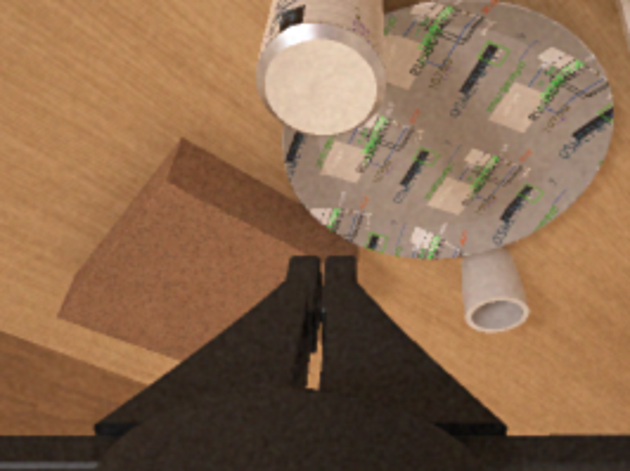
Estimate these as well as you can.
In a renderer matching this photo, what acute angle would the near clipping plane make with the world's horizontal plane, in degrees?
48°
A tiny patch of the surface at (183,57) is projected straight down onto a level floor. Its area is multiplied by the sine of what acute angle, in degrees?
90°
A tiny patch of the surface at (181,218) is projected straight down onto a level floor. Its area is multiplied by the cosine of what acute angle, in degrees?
0°
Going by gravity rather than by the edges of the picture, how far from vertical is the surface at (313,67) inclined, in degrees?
90°
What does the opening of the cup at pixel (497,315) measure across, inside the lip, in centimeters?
4.4 cm
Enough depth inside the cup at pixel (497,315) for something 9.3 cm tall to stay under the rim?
no
